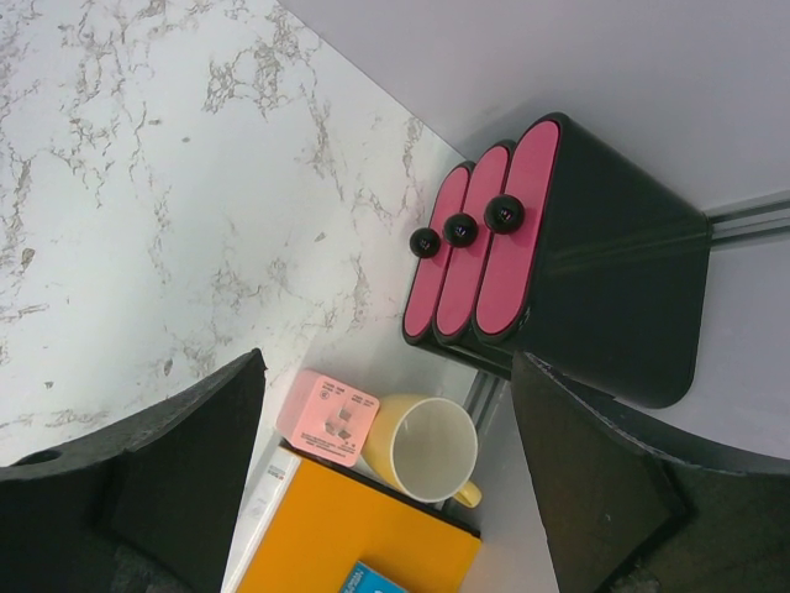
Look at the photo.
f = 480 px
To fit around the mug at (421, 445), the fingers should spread 9.1 centimetres.
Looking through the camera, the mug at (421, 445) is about 42.6 centimetres away.
